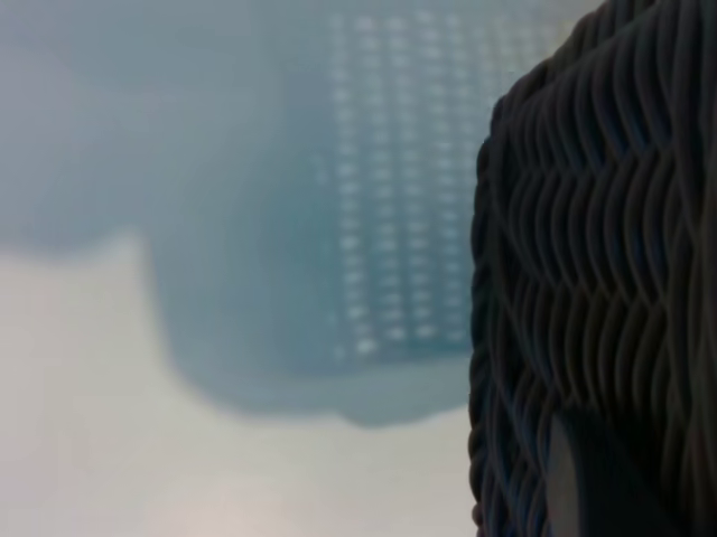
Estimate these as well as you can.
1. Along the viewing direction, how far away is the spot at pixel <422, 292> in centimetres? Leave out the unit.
16.7
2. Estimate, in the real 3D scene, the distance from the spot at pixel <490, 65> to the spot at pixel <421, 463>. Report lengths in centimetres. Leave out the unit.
11.8
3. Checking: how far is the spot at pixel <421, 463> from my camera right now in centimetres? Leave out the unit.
16.8
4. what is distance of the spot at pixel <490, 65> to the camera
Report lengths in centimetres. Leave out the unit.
17.1
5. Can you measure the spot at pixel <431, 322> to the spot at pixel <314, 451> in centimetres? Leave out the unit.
4.8
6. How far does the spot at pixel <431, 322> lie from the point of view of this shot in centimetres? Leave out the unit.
16.9
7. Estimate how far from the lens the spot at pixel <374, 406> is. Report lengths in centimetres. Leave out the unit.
16.1
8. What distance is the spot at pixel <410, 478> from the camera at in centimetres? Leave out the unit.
16.7
